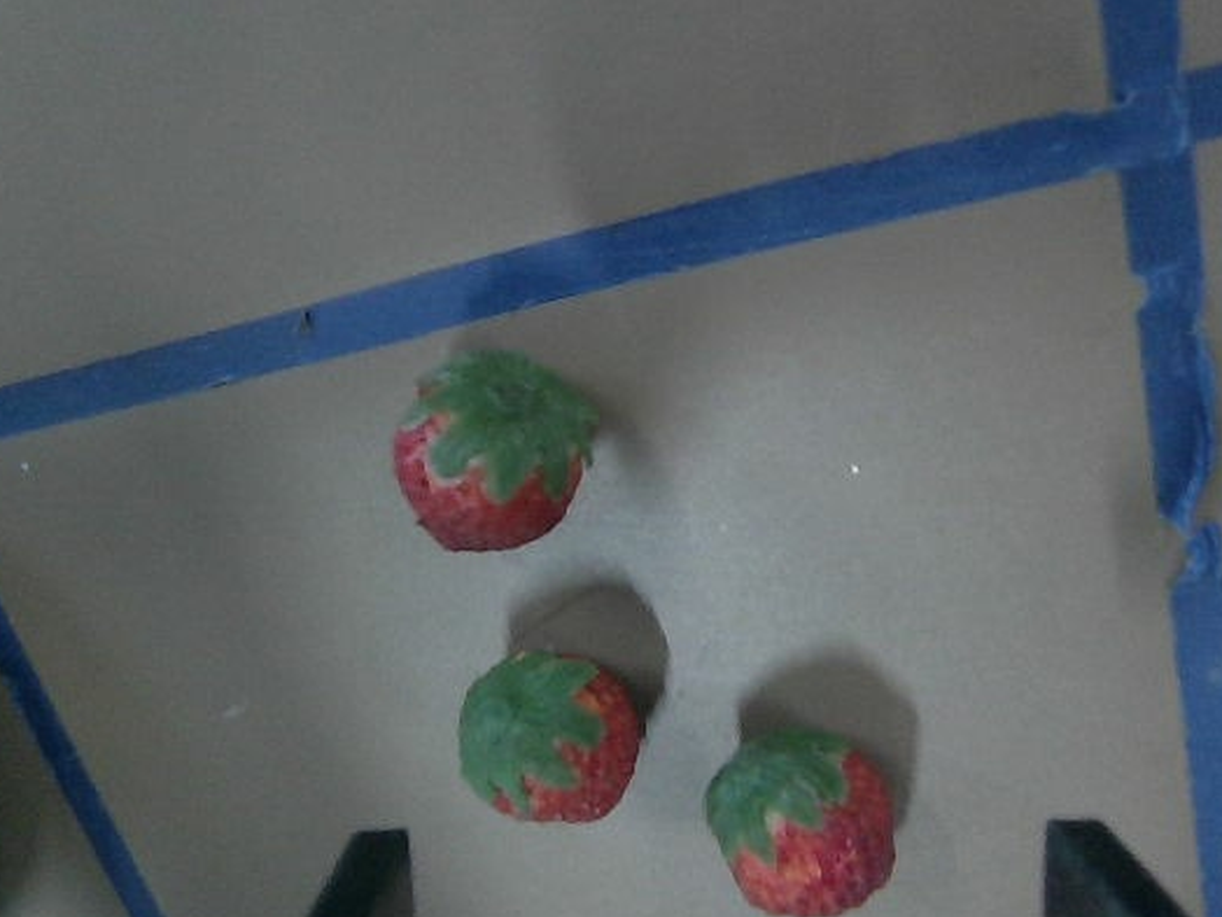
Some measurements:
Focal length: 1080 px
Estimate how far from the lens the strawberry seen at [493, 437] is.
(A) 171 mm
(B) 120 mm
(A) 171 mm
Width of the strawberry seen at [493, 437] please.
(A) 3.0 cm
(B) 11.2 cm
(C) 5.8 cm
(A) 3.0 cm
